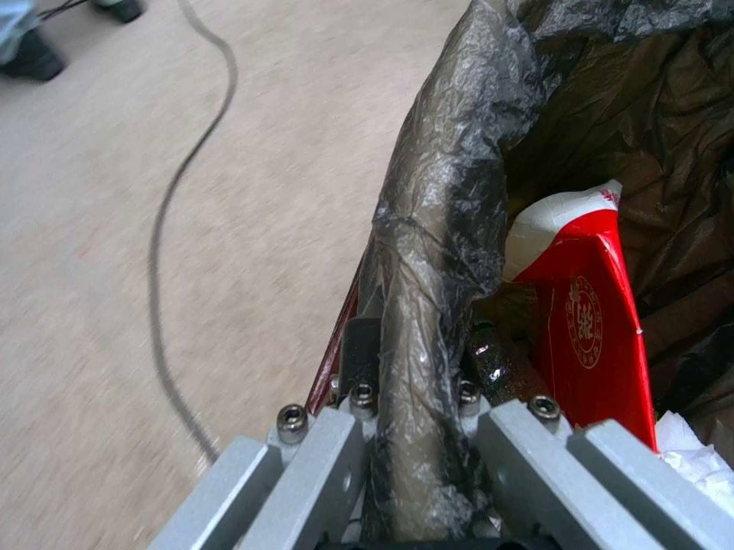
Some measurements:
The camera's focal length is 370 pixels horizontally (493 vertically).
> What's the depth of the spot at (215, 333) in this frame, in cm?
Approximately 49.0cm.
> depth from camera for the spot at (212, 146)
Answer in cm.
It's about 66.3cm away.
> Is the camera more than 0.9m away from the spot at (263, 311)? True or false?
false
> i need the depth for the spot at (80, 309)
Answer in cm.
53.8cm.
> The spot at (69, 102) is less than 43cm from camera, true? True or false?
false
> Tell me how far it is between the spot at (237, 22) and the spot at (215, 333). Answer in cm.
Just about 62.8cm.
